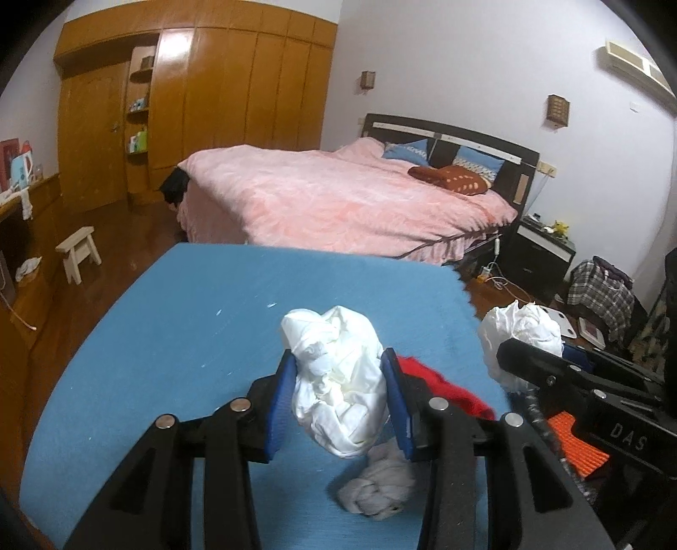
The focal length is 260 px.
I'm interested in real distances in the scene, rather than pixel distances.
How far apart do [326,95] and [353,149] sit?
4.763 feet

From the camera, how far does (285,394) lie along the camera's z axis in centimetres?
9.3

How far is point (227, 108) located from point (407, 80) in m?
1.994

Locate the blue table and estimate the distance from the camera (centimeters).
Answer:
(190, 338), 27.6 centimeters

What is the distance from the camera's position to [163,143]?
195.7cm

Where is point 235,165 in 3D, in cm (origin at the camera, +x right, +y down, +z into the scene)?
(-47.1, -56.3, 102.3)

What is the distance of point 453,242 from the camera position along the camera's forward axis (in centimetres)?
110.5

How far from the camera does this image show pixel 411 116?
2.163 metres

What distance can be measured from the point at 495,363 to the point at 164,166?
10.222 ft

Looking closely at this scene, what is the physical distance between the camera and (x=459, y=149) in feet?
6.003

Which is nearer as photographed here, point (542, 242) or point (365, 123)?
point (542, 242)

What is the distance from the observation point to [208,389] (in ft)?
0.745

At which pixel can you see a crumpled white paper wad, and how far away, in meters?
(338, 372), 0.107 meters

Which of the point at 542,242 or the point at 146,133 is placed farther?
the point at 146,133

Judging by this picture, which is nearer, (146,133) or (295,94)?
(146,133)

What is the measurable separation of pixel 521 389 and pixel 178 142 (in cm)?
313.2

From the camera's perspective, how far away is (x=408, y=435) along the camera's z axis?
6.7cm

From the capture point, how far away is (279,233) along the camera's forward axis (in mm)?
569

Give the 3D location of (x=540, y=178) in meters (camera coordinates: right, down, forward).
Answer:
(1.614, -0.884, 1.469)
